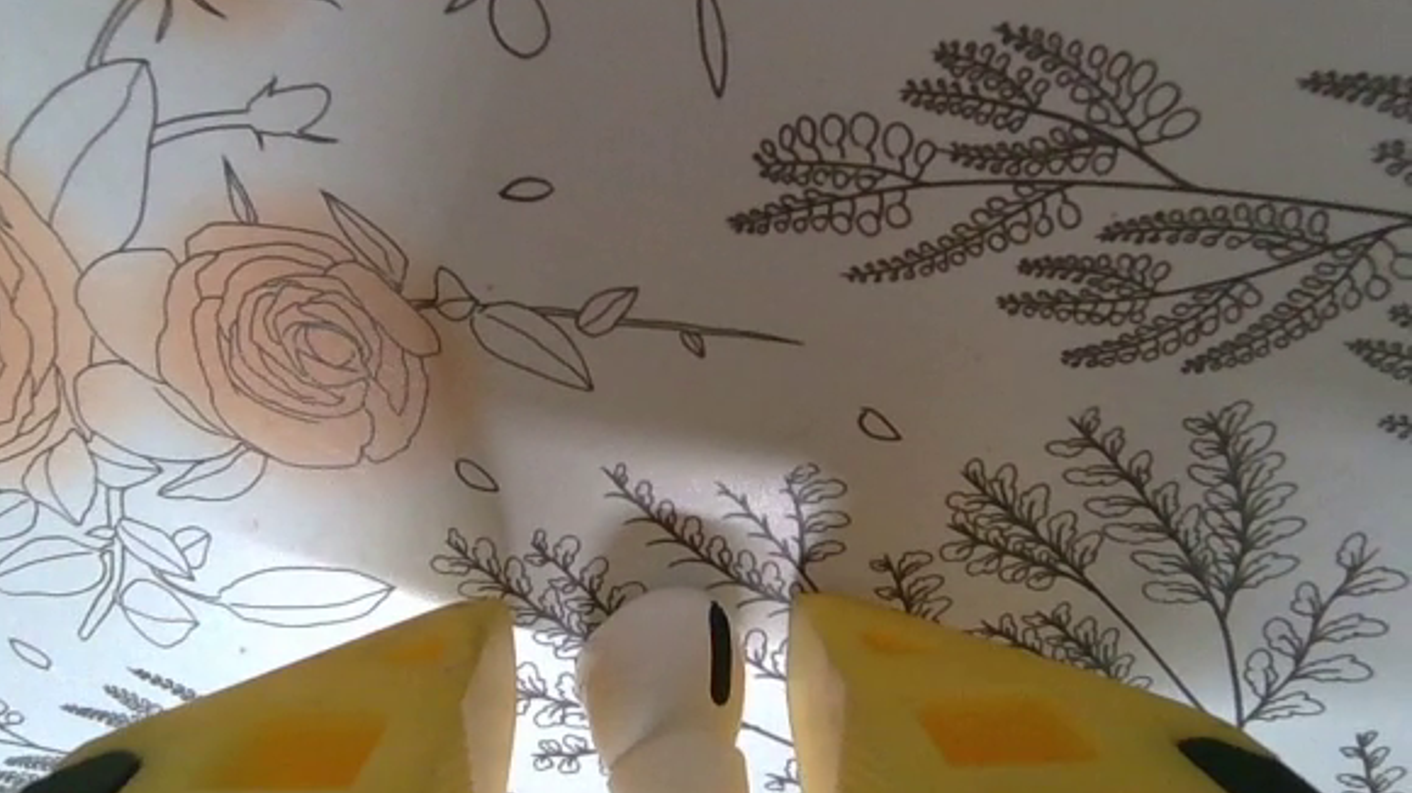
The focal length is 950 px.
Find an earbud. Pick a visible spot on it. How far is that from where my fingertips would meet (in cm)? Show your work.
Where the fingertips would meet: at (652, 640), depth ≈ 9.3 cm
Earbud: at (663, 682), depth ≈ 8.6 cm
Ahead = object depth - fingertip depth = 8.6 - 9.3 = -0.7 cm
Right of the fingertips ≈ 0.1 cm
Down from the fingertips ≈ 0.1 cm
Distance = √(ahead² + right² + down²) = √((-0.7)² + 0.1² + 0.1²) = 0.7 cm
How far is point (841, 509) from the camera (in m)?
0.09
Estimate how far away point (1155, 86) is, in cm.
6.7
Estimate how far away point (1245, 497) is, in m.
0.08
